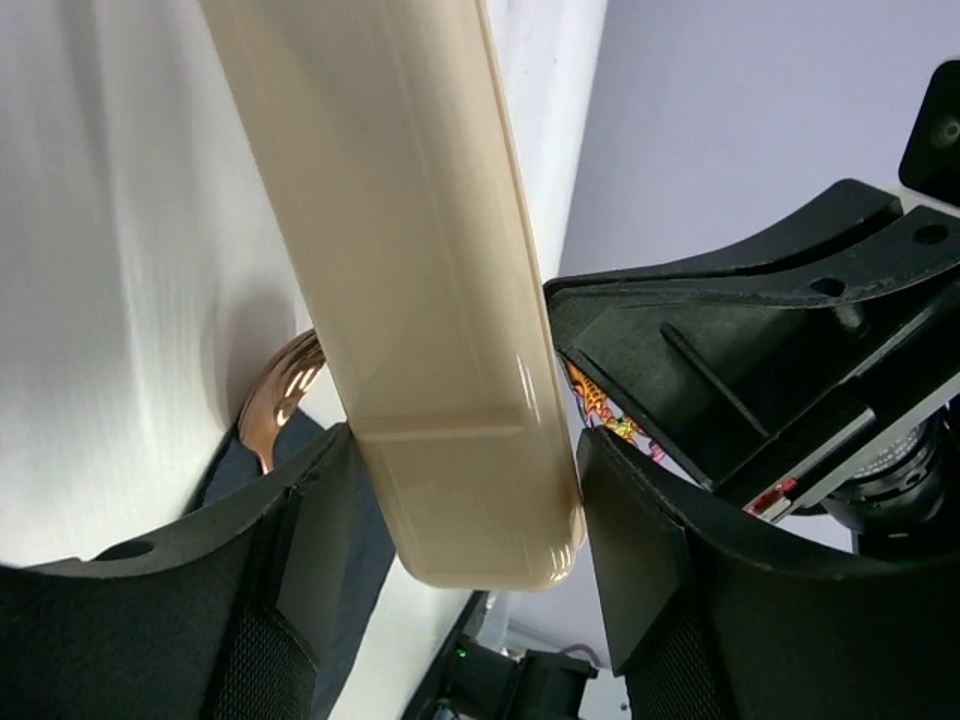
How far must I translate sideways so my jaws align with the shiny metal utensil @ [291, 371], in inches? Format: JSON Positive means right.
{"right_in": -2.2}
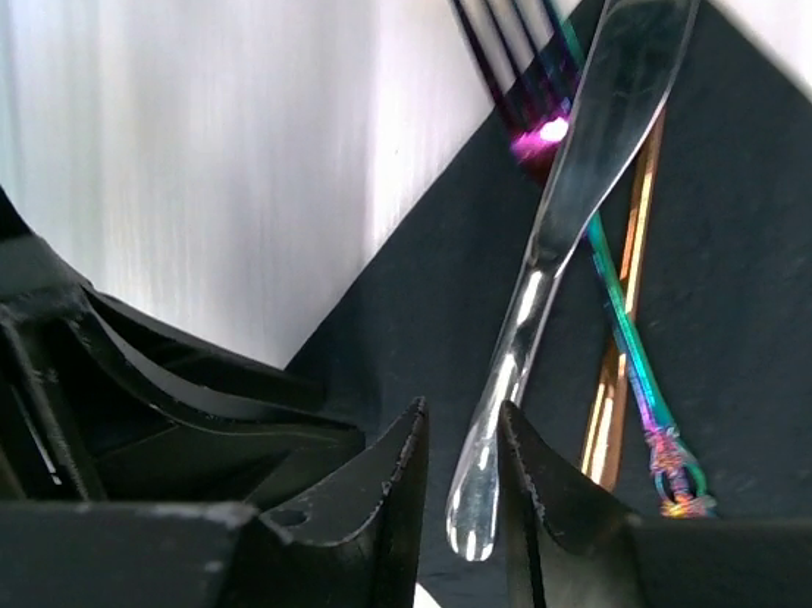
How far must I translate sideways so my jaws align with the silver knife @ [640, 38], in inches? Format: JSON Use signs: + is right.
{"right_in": 1.8}
